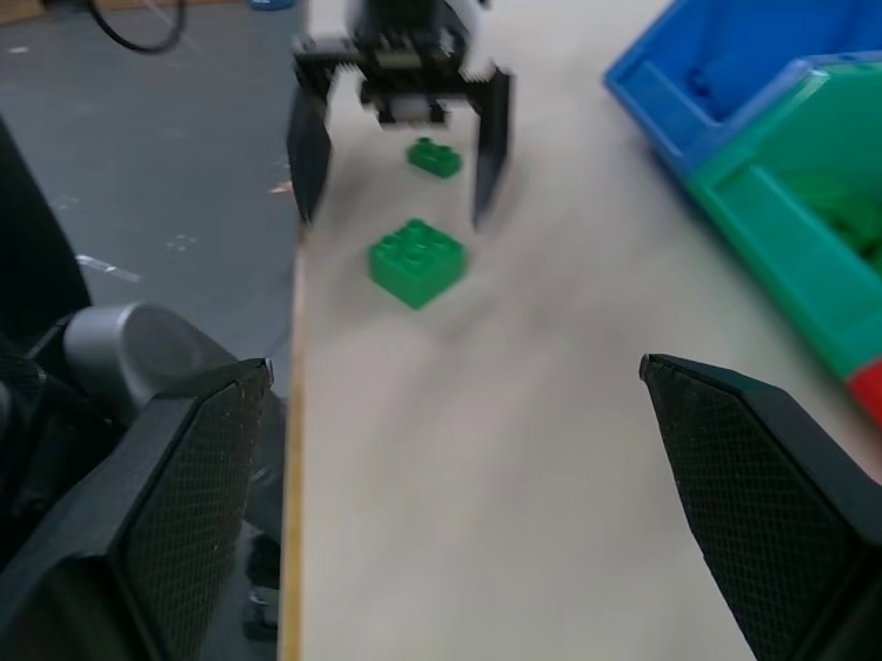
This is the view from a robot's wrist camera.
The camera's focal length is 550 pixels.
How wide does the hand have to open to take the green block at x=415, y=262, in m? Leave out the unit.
0.037
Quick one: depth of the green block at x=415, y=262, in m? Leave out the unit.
0.230
